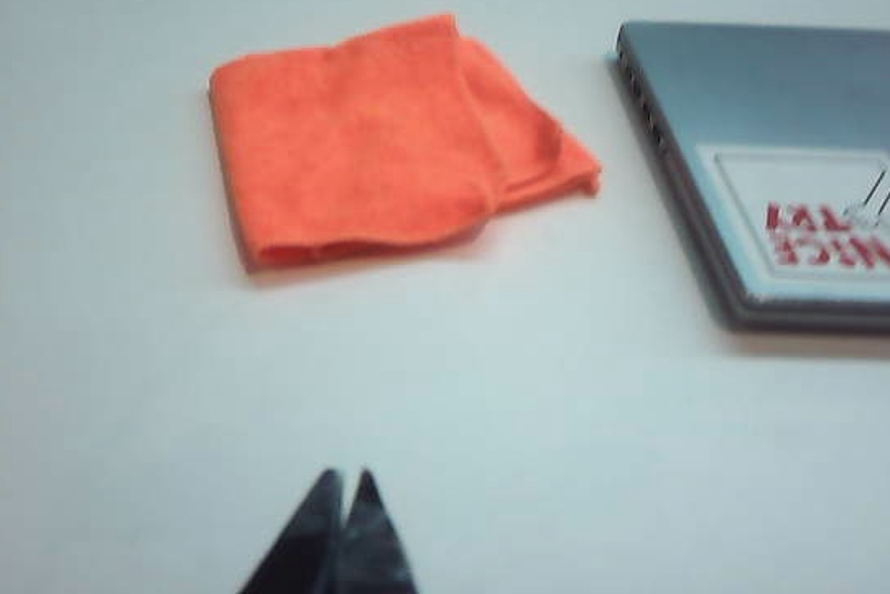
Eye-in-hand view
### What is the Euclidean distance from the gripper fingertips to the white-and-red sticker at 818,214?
Around 282 mm.

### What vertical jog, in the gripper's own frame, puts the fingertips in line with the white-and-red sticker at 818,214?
Down by 78 mm.

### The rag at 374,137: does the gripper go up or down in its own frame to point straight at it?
Down.

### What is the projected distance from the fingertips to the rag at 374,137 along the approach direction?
Around 263 mm.

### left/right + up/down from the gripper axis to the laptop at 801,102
Right by 201 mm, down by 63 mm.

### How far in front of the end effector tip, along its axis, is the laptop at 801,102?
Around 297 mm.

